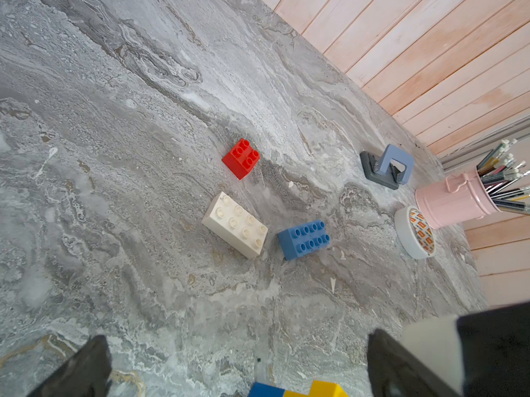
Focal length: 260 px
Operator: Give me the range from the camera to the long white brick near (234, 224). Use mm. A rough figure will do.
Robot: 256 mm
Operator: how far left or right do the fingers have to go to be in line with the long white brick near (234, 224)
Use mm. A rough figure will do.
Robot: 5 mm to the left
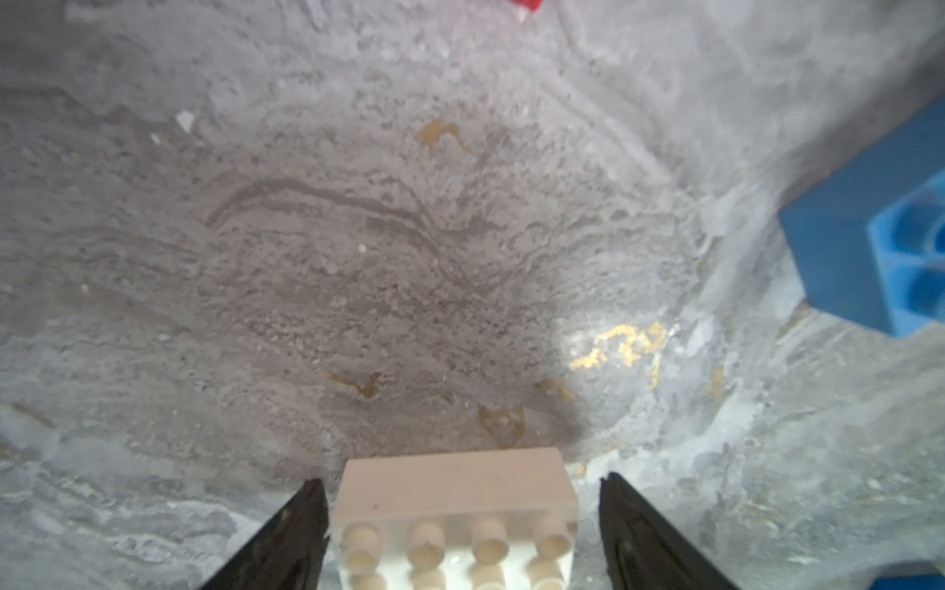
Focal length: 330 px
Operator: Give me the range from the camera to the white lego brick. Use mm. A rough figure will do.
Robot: 79 mm
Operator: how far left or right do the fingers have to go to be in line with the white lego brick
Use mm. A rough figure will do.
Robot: 2 mm to the left
